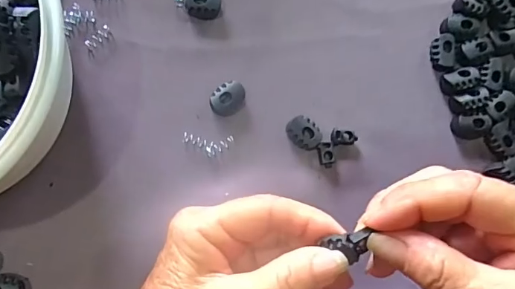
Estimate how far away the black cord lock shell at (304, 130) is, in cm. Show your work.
Edge pixels: (289, 120), (317, 147)
Actual span ≈ 2.4 cm
Span in pixels = √((317 − 289)² + (147 − 120)²) = 39 px
Focal length ≈ 420 px
Depth = focal length × actual span / span in pixels = 420 × 2.4 / 39 = 25.8 cm
